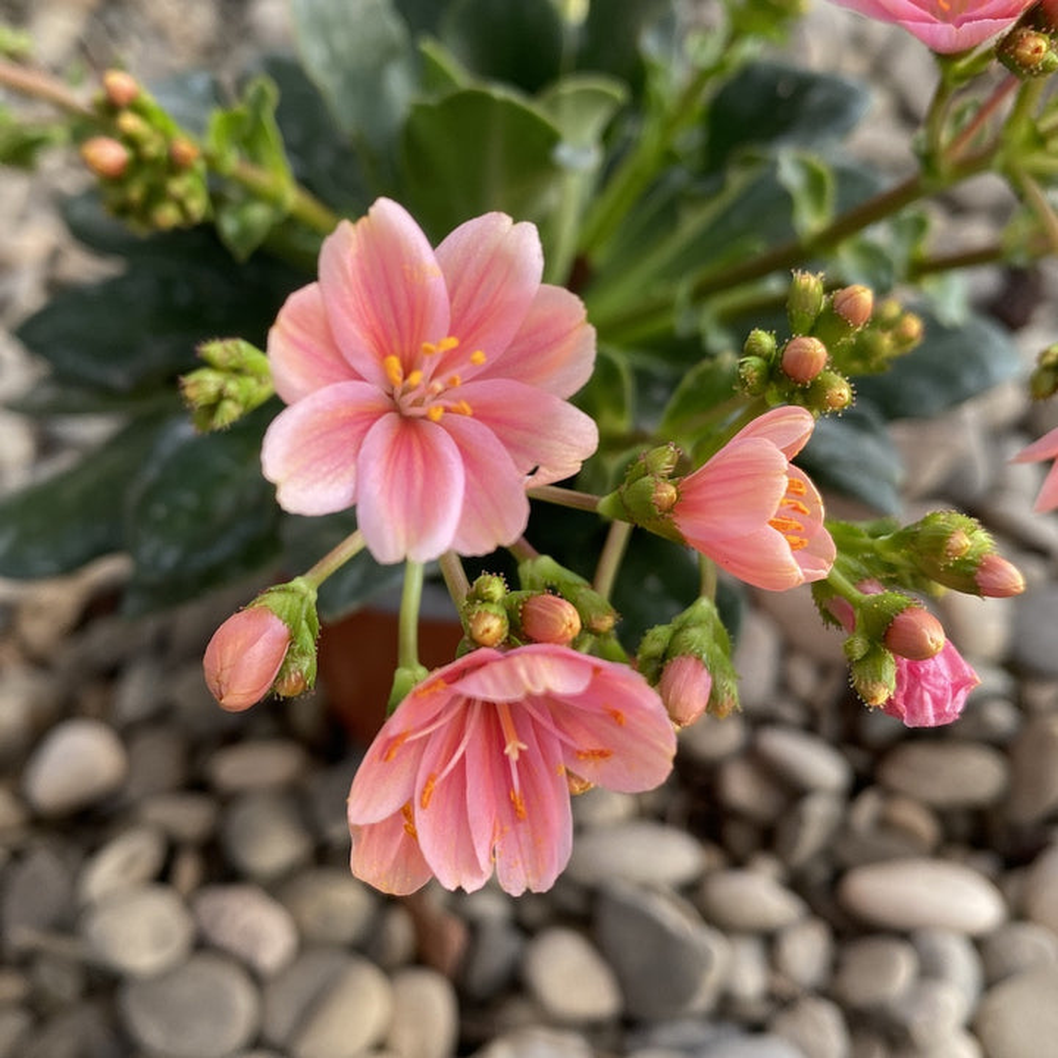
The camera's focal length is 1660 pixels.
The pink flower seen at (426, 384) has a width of 32 millimetres.
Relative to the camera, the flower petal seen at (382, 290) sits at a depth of 156 millimetres.
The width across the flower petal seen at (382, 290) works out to 11 millimetres.
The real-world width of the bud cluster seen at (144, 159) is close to 12 millimetres.
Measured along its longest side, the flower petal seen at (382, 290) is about 17 millimetres.
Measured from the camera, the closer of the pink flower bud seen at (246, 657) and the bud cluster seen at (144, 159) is the pink flower bud.
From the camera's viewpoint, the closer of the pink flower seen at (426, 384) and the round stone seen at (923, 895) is the pink flower.
